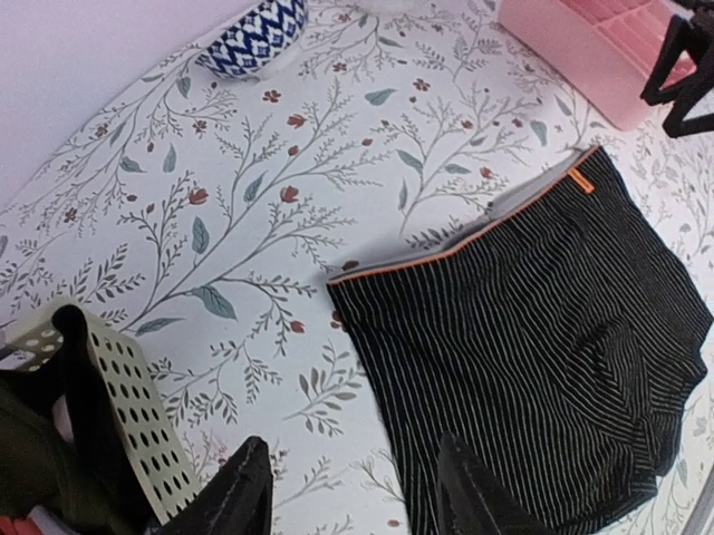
less depth (the spot at (396, 163) vs the spot at (169, 299)) ... spot at (169, 299)
farther one between the spot at (411, 165) and the spot at (164, 504) ... spot at (411, 165)
the spot at (602, 416) distance from lens (centimeters) ... 23
viewer distance to the spot at (281, 38) (centimeters) ... 26
the spot at (387, 308) z distance from camera (centimeters) ... 25
line length the spot at (164, 504) to the spot at (411, 165) (centimeters) ... 29
the spot at (387, 308) → the spot at (602, 416) length (centimeters) ... 19
estimated 3D distance, the spot at (396, 163) to the spot at (281, 38) (centimeters) ... 14
